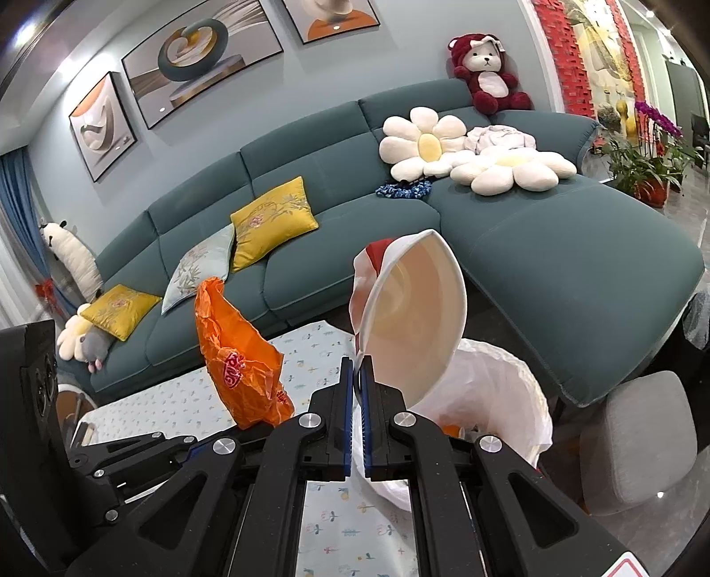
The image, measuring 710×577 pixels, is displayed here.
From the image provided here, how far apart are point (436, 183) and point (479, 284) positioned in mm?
604

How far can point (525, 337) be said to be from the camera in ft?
1.746

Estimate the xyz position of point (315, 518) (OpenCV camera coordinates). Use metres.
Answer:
(-0.055, 0.293, 0.278)

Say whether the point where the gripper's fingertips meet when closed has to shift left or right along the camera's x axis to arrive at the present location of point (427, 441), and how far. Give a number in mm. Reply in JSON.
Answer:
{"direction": "right", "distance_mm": 19}

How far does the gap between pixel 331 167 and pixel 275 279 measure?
0.710 m

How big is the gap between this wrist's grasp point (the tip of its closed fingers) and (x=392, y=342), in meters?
0.037

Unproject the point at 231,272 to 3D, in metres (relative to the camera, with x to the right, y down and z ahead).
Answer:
(-0.547, -0.115, 1.113)

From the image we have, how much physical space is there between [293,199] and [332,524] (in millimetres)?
1202

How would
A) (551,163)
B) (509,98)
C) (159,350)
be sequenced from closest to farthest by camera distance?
1. (551,163)
2. (159,350)
3. (509,98)

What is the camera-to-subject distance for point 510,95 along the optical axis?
114.0cm

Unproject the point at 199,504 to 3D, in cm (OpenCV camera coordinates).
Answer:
(-3.7, 4.8, 4.3)

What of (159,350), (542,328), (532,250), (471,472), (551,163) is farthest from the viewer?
(159,350)

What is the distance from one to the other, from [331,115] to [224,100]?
66.2 cm

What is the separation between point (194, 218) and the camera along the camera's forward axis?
4.450 feet

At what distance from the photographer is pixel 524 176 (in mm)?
711

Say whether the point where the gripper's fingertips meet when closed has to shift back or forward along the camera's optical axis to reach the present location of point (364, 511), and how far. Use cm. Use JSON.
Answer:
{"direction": "forward", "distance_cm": 14.2}

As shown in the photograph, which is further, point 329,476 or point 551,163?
point 551,163

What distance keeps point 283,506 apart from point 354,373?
0.071 m

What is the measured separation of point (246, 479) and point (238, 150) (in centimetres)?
169.4

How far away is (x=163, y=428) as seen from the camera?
0.492 meters

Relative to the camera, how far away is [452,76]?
1.276 meters

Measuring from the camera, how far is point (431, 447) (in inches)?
2.59

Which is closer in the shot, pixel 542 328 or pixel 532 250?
pixel 542 328

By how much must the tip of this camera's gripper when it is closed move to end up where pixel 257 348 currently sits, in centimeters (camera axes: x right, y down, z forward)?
(-4.9, -1.3, -0.4)

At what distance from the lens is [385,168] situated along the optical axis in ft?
4.269

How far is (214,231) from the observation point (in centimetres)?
134.0

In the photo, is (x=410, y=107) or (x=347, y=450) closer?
(x=347, y=450)
